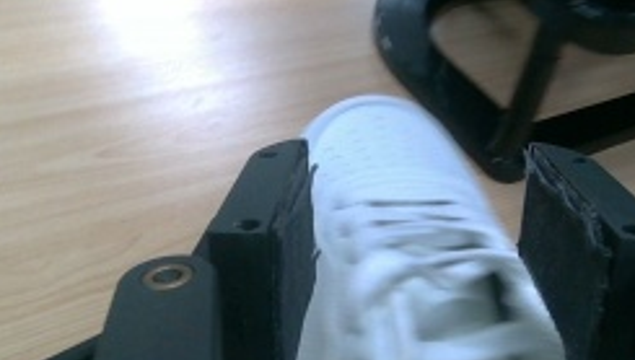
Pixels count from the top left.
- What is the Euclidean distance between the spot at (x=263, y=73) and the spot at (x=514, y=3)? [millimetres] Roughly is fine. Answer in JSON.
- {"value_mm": 236}
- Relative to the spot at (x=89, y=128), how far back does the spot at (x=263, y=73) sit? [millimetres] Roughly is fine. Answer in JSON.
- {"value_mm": 50}
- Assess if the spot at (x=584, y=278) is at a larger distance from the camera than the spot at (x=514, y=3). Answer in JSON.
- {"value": false}
